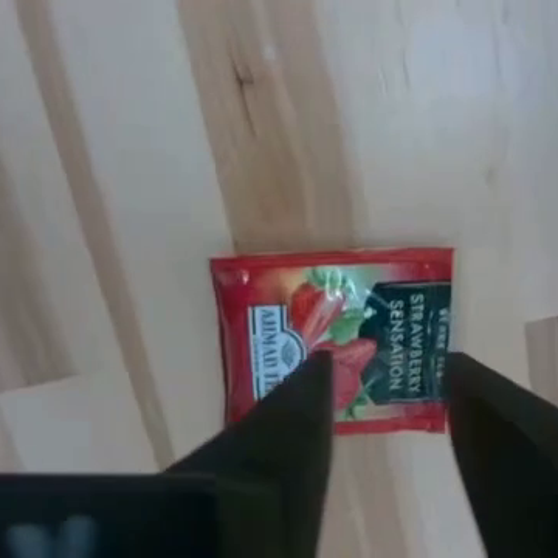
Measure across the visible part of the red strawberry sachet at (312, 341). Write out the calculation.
True size ~ 7.3 cm
Edges: (222, 343), (448, 339)
Apparent size = sqrt((448 - 222)**2 + (343 - 339)**2) = 226 px
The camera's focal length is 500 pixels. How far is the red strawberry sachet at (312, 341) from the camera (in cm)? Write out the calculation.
Distance = focal length * true size / apparent size = 500 * 7.3 / 226 = 16.2 cm
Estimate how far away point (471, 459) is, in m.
0.09
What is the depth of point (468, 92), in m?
0.15
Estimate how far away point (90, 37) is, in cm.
14.0
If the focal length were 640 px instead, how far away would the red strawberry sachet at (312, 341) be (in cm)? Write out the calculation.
Distance = focal length * true size / apparent size = 640 * 7.3 / 226 = 20.7 cm
